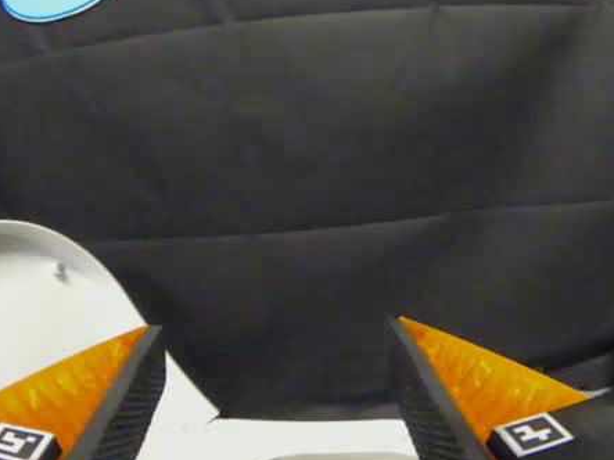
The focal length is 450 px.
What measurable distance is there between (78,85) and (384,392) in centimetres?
89.1

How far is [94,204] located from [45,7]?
0.416 metres

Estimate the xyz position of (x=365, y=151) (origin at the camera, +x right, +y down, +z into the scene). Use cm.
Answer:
(9.2, -13.7, 69.3)

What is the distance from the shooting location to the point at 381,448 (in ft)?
1.621

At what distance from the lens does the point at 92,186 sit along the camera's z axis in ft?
2.370

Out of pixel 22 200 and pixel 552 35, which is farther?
pixel 22 200

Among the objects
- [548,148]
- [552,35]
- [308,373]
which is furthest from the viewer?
[308,373]

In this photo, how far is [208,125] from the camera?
679mm

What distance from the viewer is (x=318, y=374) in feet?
2.856

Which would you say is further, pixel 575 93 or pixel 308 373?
pixel 308 373

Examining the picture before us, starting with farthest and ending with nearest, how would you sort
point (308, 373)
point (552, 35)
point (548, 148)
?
1. point (308, 373)
2. point (548, 148)
3. point (552, 35)

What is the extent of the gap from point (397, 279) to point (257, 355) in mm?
316

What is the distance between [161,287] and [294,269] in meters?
0.247

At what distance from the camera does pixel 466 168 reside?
2.295ft

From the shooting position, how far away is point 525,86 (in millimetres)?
641

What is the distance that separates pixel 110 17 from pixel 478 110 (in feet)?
2.050

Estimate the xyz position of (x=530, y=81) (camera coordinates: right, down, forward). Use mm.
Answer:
(368, -258, 636)

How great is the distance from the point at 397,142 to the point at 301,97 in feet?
0.553

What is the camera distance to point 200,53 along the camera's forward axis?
63.4 centimetres

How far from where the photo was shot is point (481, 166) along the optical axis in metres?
0.698

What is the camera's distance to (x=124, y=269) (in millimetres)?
785

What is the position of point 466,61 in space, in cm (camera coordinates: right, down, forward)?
(25.4, -28.8, 62.9)

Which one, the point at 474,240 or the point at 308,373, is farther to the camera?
the point at 308,373
